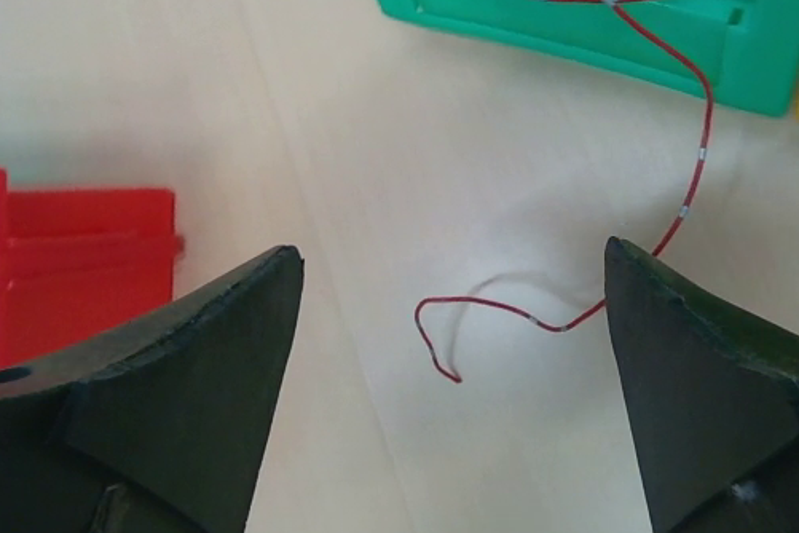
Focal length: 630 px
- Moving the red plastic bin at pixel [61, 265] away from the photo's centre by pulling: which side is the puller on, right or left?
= left
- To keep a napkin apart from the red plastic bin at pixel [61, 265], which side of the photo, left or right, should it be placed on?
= right
